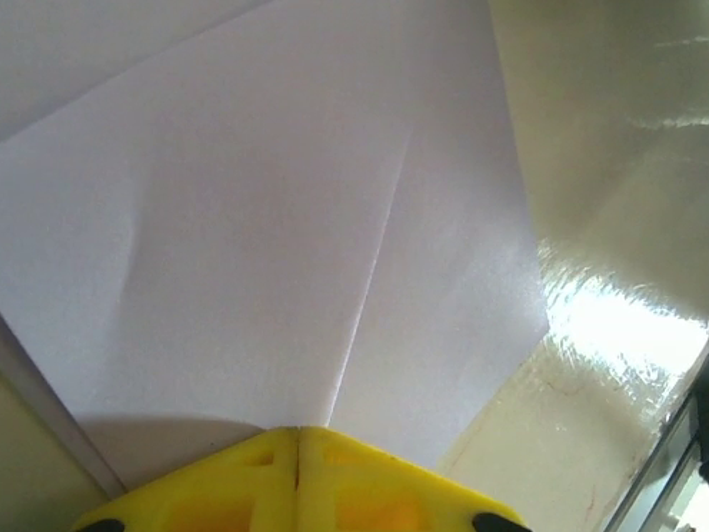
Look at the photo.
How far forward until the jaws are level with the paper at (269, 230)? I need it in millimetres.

7mm

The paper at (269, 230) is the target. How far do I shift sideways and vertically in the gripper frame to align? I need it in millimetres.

left 4mm and up 38mm

